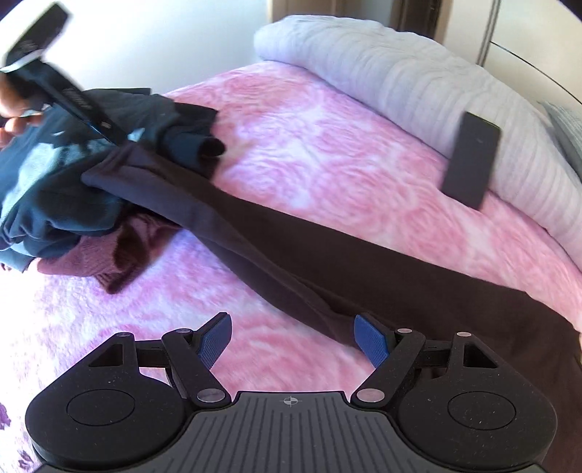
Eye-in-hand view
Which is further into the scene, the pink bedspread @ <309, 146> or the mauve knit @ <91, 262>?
pink bedspread
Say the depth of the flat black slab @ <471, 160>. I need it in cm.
36.2
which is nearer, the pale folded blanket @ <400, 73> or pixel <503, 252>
pixel <503, 252>
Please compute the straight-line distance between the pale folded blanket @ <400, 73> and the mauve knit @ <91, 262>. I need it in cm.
59.5
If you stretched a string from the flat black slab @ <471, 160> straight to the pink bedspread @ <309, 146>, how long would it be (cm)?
27.9
